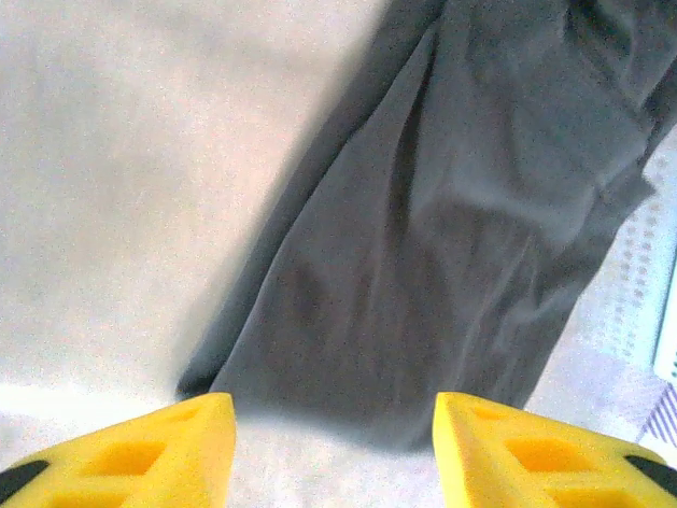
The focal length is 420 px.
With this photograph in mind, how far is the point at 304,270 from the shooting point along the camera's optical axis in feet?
0.558

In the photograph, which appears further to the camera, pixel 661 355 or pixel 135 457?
pixel 661 355

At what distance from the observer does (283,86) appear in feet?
0.478

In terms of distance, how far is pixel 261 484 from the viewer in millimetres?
198

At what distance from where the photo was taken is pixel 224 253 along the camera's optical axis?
152 mm

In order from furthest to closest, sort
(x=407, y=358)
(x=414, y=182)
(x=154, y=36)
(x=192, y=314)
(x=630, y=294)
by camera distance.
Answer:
(x=630, y=294) → (x=407, y=358) → (x=414, y=182) → (x=192, y=314) → (x=154, y=36)

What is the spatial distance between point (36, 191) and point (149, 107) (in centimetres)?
3.9

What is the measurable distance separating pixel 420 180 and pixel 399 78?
0.043m

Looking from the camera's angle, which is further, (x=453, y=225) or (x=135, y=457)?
(x=453, y=225)

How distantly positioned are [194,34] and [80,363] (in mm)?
110

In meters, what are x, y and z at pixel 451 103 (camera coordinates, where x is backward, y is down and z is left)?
(-0.179, -0.063, -0.048)

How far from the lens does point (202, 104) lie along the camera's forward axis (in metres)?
0.133

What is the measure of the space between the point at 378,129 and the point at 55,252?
11.8cm

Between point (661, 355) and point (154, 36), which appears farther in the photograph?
point (661, 355)

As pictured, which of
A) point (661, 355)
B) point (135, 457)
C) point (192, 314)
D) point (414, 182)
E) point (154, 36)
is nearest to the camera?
point (135, 457)

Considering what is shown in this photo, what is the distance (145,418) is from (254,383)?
0.319ft

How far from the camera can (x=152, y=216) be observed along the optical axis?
134 millimetres

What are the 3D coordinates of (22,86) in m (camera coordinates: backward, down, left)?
(-0.107, -0.043, 0.082)

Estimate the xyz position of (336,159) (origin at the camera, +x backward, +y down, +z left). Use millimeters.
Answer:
(-163, -36, 1)

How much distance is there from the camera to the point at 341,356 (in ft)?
0.627

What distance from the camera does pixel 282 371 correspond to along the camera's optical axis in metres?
0.177

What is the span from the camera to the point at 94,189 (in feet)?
0.403

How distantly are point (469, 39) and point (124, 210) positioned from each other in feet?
0.498
